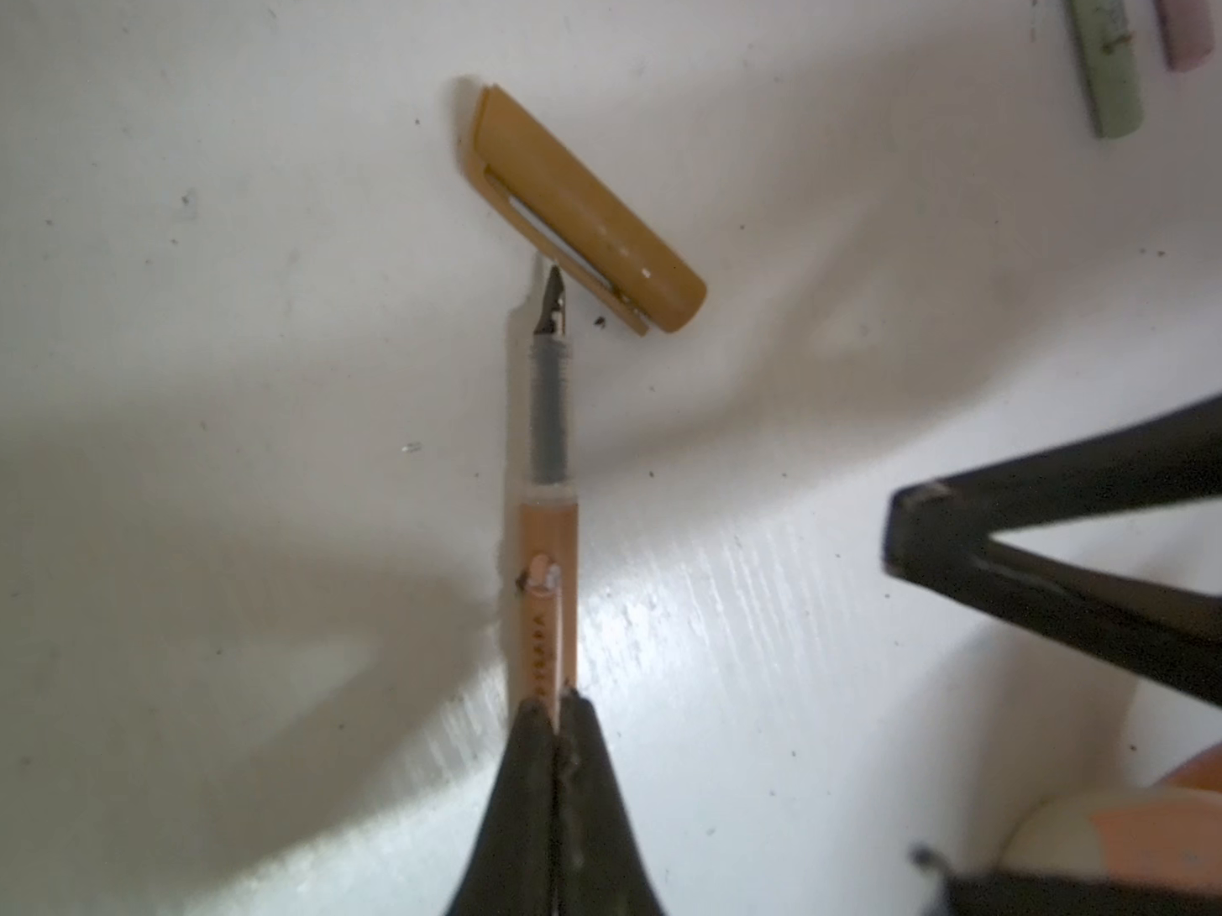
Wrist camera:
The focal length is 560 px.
With a depth crop keeping only points closer than some threshold, which of the tan-brown pen cap at <521, 165> or the green pen at <1109, 53> could be kept while the other is removed?
Answer: the tan-brown pen cap
If this photo were cut into a left photo and a right photo, which one, right or left, would the green pen at <1109, 53> mostly fit into?
Answer: right
Viewed upside down, would the tan-brown pen cap at <521, 165> look higher in the photo than the tan pen at <550, 490>?
Answer: no
Someone meant to say 'the left one' of the green pen at <1109, 53> and the tan-brown pen cap at <521, 165>, as the camera sees them, but said 'the right one' by mistake. Which did they intend, the tan-brown pen cap at <521, 165> or the green pen at <1109, 53>?
Answer: the tan-brown pen cap
With only the camera's flash as light, would the tan pen at <550, 490> receive more flash light than the green pen at <1109, 53>?
Answer: yes
Cropping in from just one edge, from which edge, bottom or top, would the tan pen at <550, 490> survive longer than the green pen at <1109, 53>?
Answer: top
